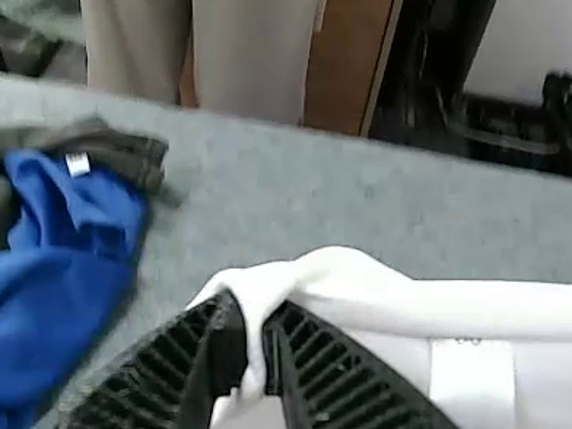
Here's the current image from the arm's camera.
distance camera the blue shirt 0.389 meters
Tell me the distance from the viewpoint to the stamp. no stamp visible
